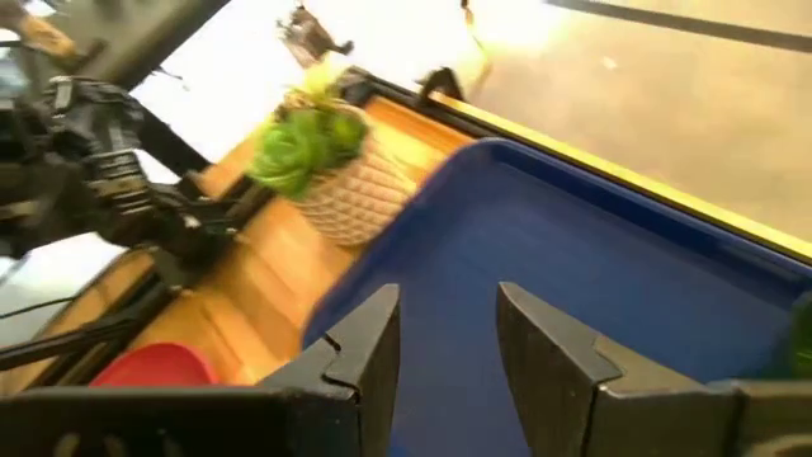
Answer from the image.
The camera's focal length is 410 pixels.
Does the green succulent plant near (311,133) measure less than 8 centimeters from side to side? No.
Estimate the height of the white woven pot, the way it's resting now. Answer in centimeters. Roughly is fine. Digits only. 13
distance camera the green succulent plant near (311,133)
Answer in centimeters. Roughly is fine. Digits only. 43
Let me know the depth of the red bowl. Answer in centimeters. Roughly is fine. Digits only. 52
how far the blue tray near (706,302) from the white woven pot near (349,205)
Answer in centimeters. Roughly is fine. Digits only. 35
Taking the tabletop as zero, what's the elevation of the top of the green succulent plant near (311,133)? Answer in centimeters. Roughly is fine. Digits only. 16
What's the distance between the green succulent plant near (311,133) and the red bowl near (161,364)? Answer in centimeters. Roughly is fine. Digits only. 36
